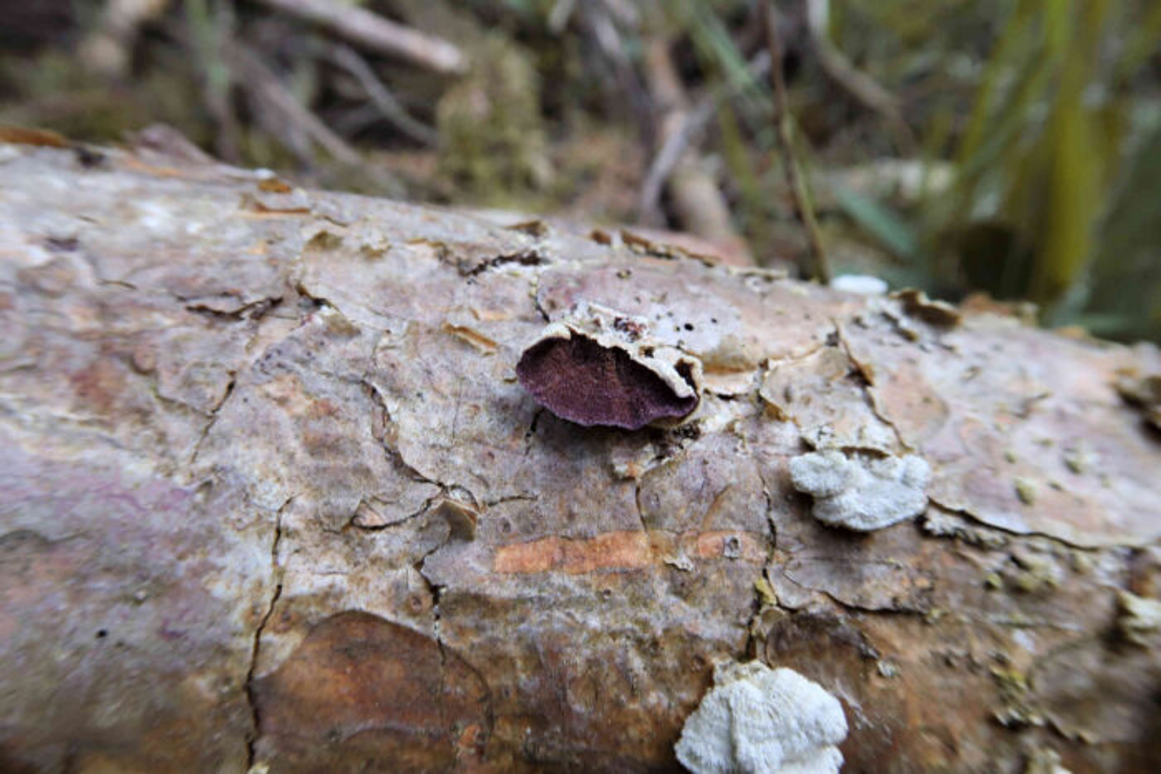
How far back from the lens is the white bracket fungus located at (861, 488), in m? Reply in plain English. The distance from the camera to the white bracket fungus located at (861, 488) is 0.094 metres.
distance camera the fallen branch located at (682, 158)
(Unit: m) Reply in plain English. From where the picture was taken, the fallen branch located at (682, 158) is about 0.263 metres away.
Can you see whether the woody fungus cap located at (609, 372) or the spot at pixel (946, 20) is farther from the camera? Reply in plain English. For the woody fungus cap located at (609, 372) versus the spot at pixel (946, 20), the deeper object is the spot at pixel (946, 20).
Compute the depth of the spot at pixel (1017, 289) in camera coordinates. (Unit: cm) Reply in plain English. From the lens, the spot at pixel (1017, 289) is about 20.3 centimetres away.
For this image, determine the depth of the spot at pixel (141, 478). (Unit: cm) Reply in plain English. The range from the camera to the spot at pixel (141, 478) is 8.6 centimetres.
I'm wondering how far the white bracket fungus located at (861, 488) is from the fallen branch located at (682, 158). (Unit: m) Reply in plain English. The segment joining the fallen branch located at (682, 158) and the white bracket fungus located at (861, 488) has a length of 0.191 metres.
